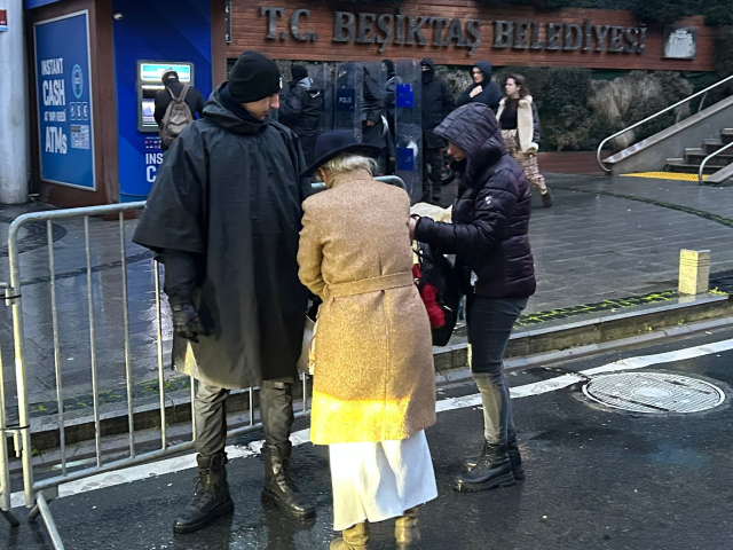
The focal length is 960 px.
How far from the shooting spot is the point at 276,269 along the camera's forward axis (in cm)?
408

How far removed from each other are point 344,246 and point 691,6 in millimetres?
17657

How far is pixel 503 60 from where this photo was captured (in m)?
17.0

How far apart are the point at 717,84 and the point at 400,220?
15.8m

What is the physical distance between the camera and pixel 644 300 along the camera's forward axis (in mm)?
7895

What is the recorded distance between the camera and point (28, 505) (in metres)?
4.21

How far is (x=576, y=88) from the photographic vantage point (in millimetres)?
17719

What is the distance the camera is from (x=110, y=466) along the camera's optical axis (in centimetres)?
450

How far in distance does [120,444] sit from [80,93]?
8225 millimetres

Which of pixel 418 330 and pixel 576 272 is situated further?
pixel 576 272

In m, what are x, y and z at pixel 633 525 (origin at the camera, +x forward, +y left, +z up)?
(4.18, -1.17, -1.10)

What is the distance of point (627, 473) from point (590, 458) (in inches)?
9.8

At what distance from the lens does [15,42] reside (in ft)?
42.4

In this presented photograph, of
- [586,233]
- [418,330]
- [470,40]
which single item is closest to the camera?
[418,330]

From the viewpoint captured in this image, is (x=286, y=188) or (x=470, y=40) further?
(x=470, y=40)

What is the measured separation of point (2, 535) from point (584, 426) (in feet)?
10.2

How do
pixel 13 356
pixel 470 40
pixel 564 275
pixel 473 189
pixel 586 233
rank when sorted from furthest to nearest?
pixel 470 40 → pixel 586 233 → pixel 564 275 → pixel 13 356 → pixel 473 189

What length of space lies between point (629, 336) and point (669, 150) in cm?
1172

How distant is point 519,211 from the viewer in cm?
445

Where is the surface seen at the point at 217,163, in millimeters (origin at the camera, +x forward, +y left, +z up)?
(3990, 624, 466)

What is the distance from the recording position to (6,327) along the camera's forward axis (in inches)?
271

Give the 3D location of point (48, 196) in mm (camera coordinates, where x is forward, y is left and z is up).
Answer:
(13602, 4523, 1117)

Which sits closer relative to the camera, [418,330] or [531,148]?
[418,330]
